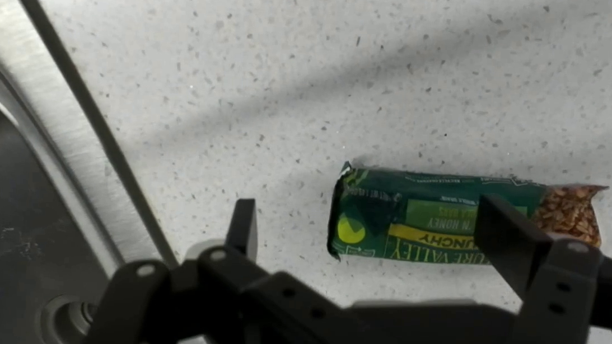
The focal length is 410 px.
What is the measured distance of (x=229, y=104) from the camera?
0.20m

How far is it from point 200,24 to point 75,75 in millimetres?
68

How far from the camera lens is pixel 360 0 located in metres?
0.17

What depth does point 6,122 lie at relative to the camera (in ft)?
0.69

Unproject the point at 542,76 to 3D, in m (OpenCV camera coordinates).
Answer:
(0.104, -0.042, 0.185)

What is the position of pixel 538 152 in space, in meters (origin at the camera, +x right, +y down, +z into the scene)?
(0.110, -0.009, 0.199)

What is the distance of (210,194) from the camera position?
21.7cm

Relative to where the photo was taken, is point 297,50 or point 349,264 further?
point 349,264

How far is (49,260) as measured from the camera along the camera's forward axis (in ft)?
1.33

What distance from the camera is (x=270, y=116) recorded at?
0.649ft

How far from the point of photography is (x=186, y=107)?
0.651 ft

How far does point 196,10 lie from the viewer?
7.09 inches

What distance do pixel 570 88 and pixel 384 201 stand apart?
96 millimetres

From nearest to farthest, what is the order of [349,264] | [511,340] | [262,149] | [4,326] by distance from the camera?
[511,340] → [262,149] → [349,264] → [4,326]

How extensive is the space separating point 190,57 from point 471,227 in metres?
0.15

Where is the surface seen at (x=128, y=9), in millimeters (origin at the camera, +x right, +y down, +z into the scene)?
(-81, -74, 181)

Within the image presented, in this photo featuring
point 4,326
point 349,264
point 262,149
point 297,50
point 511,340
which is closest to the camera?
point 511,340

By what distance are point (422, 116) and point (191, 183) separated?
0.399 feet

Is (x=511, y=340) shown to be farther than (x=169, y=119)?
No

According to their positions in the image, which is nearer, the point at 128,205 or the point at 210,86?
the point at 210,86

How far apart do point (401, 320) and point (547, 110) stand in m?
0.15

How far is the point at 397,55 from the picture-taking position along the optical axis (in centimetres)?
18.4

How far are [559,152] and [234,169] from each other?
157 mm
